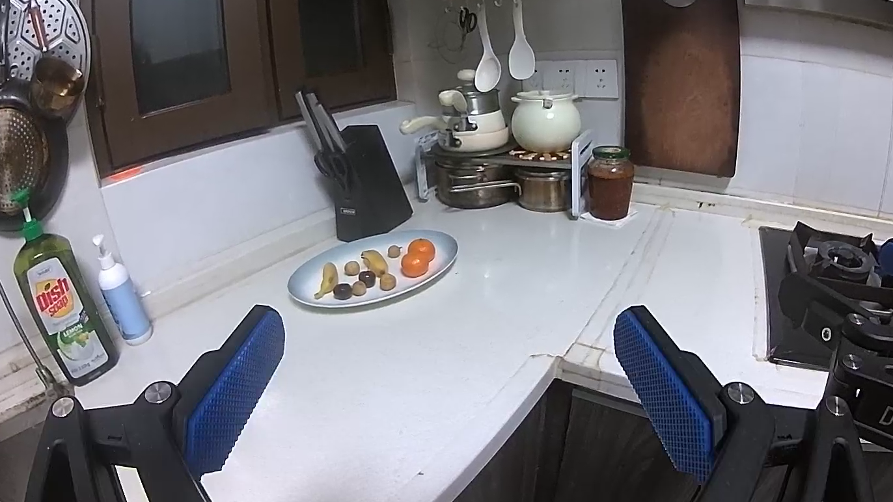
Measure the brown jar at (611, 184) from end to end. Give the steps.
Physical span ≈ 15.7 cm
Edge pixels: (611, 145), (611, 220)
Apparent span = 220 - 145 = 75 px
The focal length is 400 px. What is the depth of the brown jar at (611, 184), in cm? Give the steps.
Depth = focal length · physical span / apparent span = 400 · 15.7 / 75 = 83.7 cm
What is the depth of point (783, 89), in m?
0.597
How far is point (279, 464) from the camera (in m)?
0.307
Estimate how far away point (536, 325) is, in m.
0.510
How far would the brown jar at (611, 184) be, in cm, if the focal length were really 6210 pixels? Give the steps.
Depth = focal length · physical span / apparent span = 6210 · 15.7 / 75 = 1300.0 cm
